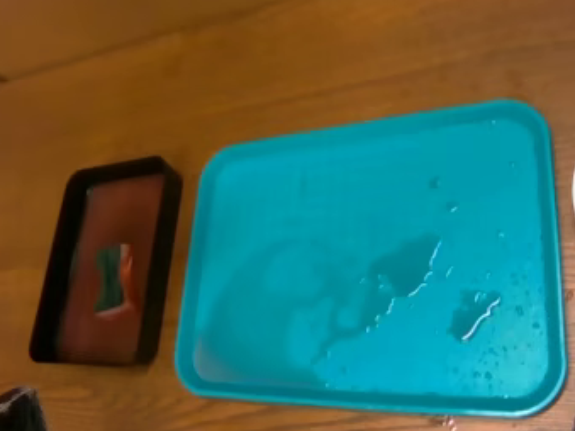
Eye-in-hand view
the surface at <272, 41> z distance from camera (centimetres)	75.6
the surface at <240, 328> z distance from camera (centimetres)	62.0
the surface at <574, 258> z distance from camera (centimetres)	47.6
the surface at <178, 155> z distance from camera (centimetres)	76.6
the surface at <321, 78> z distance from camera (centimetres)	69.0
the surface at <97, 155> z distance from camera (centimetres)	85.4
